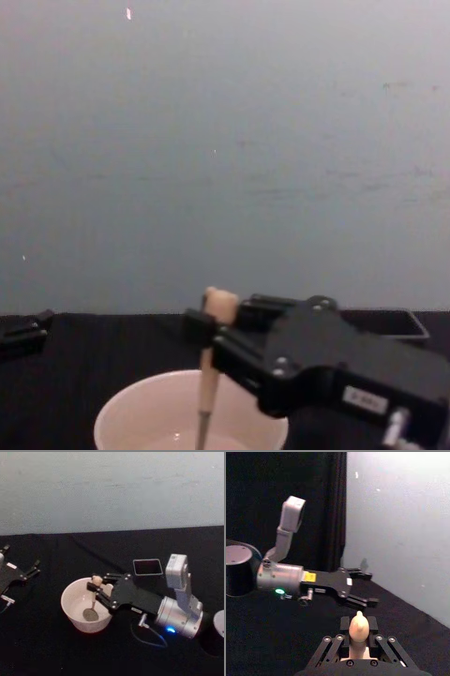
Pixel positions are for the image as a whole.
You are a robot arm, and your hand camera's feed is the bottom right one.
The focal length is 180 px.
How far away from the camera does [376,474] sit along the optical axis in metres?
0.718

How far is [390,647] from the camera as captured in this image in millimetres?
120

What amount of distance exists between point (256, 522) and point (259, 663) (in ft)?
2.363

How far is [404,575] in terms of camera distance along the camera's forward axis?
61.1cm

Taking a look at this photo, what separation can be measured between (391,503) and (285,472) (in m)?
0.550

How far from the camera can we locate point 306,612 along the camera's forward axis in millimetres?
521

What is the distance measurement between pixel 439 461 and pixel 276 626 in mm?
602

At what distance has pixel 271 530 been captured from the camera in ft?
3.077

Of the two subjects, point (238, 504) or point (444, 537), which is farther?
point (238, 504)

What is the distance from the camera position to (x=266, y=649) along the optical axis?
385 mm

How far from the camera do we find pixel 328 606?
554 millimetres

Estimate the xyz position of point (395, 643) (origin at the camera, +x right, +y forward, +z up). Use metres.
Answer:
(0.041, 0.127, -0.056)

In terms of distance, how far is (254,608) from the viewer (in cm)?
54.6

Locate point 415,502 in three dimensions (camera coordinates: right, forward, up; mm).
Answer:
(240, 550, 190)

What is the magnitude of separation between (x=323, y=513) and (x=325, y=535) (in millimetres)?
117

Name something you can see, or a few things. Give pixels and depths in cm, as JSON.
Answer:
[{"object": "table", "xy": [362, 589], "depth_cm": 68.8}]

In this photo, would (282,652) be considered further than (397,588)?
No

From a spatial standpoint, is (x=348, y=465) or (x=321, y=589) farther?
(x=348, y=465)
